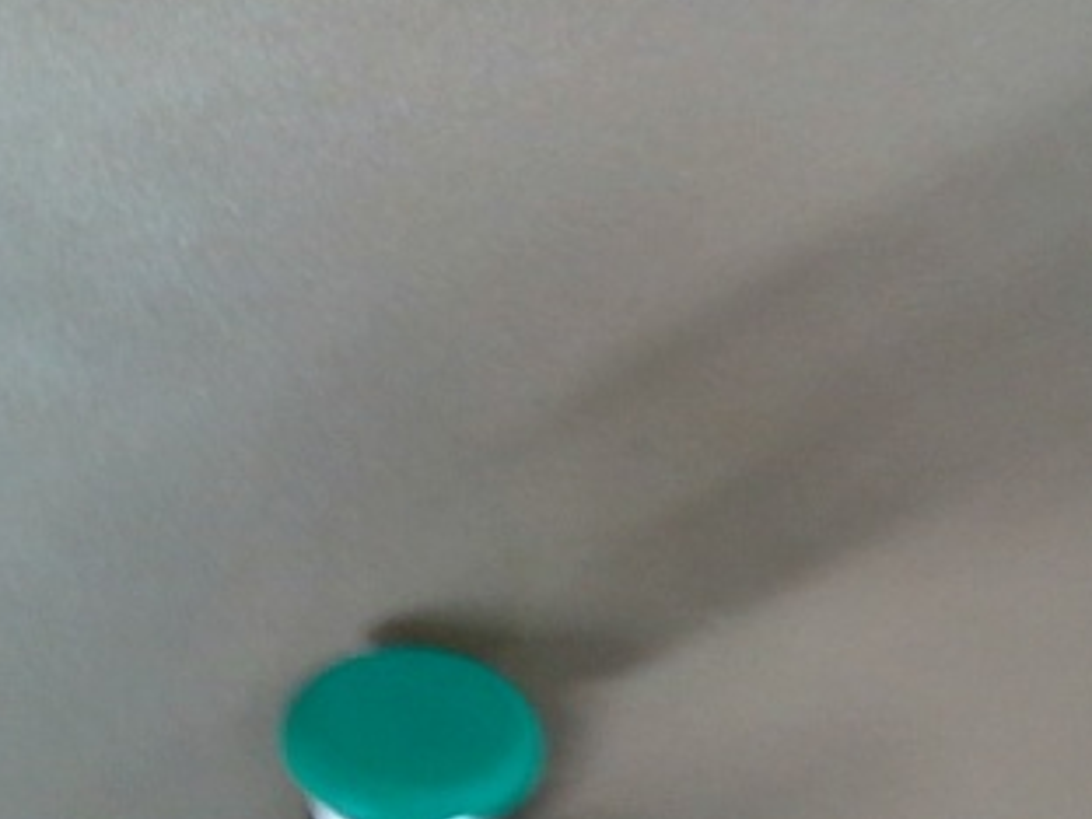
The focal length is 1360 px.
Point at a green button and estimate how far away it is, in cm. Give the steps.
Pixel: (407, 736)
Edges: (281, 740), (544, 740)
Size in the image = 544 - 281 = 263 px
Real size ≈ 3.8 cm
Depth = focal length · real size / size in the image = 1360 · 3.8 / 263 = 19.7 cm
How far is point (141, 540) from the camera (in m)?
0.21
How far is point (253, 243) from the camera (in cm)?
19.0
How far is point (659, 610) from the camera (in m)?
0.21
